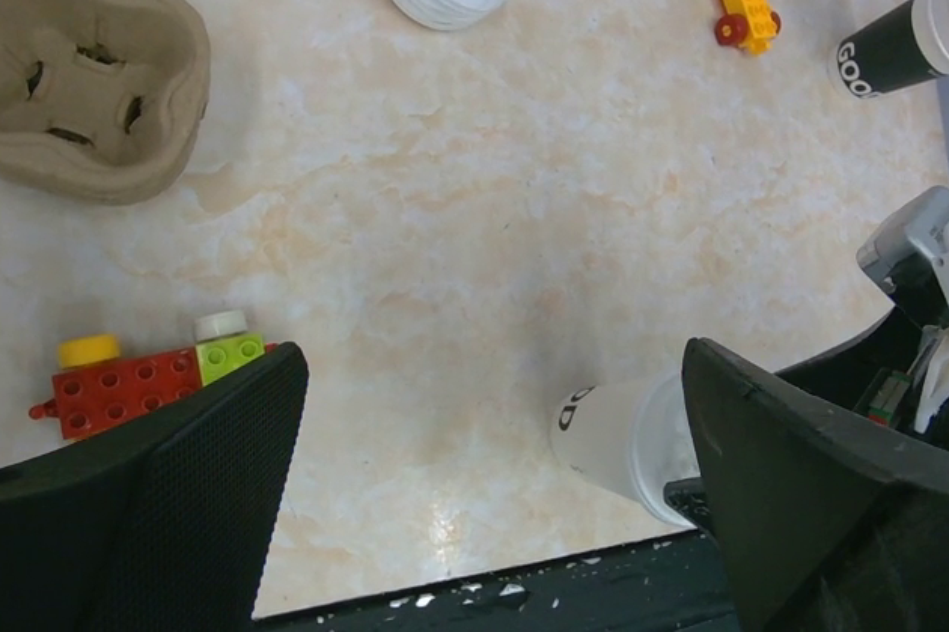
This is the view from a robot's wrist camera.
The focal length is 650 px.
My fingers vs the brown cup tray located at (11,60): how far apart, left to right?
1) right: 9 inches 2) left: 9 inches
2)
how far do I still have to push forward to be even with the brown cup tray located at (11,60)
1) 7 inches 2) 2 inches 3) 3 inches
1)
